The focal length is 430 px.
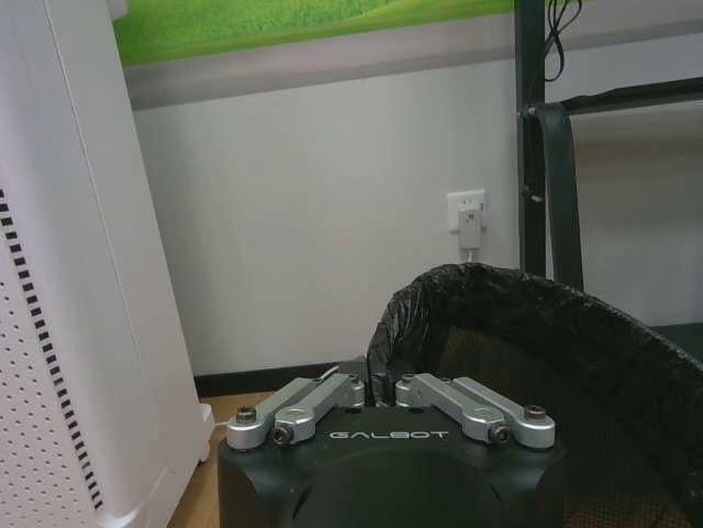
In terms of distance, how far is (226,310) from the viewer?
3.369 ft

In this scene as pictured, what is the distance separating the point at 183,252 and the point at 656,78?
106.6cm

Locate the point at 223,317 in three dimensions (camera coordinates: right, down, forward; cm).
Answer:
(-30.7, 10.7, 103.1)

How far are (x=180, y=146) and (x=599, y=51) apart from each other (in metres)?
0.89

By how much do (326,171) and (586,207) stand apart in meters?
0.57

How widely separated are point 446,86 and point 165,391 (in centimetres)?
77.4

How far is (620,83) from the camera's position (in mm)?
867

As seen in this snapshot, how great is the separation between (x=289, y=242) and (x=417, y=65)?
460 mm

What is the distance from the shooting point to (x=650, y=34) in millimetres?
848

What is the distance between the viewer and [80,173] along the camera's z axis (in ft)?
1.69

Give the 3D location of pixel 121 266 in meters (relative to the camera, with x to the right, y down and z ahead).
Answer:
(-0.312, -0.008, 0.582)

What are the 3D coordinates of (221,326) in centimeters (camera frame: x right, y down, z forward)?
(-31.4, 12.9, 103.8)

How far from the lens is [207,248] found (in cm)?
98.4

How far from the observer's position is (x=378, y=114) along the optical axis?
2.947 ft

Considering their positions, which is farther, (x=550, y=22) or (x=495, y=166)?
(x=495, y=166)

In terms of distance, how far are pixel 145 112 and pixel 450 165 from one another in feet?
2.15

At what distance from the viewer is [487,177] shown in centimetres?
92.9

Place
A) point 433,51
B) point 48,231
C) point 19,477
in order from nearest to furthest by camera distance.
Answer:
point 48,231
point 19,477
point 433,51

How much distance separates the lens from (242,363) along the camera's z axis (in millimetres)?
1065

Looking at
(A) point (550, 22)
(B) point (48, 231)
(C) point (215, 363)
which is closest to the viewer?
(B) point (48, 231)

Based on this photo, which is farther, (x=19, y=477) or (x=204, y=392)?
(x=204, y=392)

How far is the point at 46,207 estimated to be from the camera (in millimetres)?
455

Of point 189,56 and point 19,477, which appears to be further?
point 189,56
